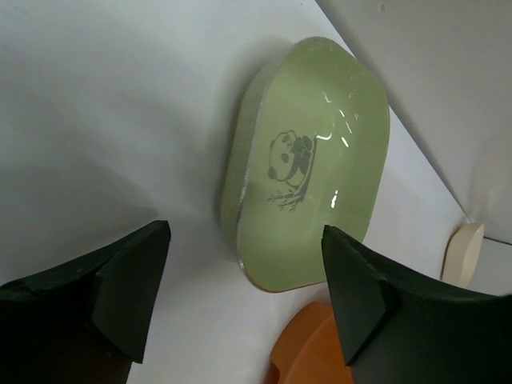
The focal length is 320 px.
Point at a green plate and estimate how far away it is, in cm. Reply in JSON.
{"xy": [309, 196], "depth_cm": 23.5}
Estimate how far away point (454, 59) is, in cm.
20.8
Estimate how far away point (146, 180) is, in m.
0.143
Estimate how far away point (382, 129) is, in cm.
23.1
